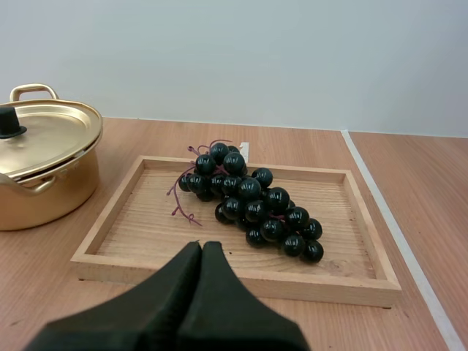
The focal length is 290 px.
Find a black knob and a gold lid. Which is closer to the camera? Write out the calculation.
Black knob: at (10, 128), depth ~ 27.5 cm
Gold lid: at (62, 127), depth ~ 30.5 cm
Compare the depths: 27.5 < 30.5
Closer: black knob
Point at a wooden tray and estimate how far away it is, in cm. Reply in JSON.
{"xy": [135, 235], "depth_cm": 27.0}
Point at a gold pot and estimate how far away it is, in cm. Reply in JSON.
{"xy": [49, 172], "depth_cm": 24.8}
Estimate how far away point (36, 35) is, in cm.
41.9
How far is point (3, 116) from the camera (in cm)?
26.8
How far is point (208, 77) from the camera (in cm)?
43.9
